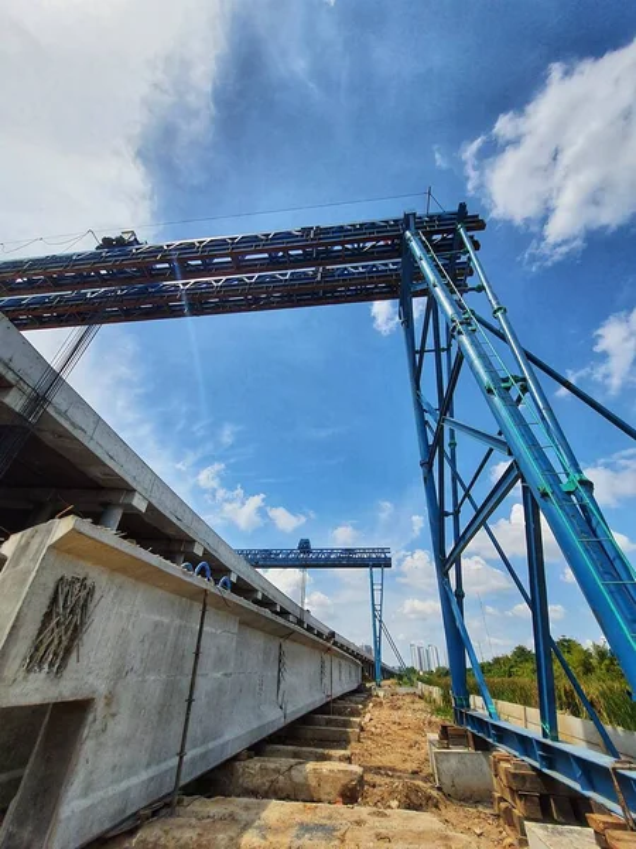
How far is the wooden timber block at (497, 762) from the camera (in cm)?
436.7
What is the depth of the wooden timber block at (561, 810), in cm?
363.5
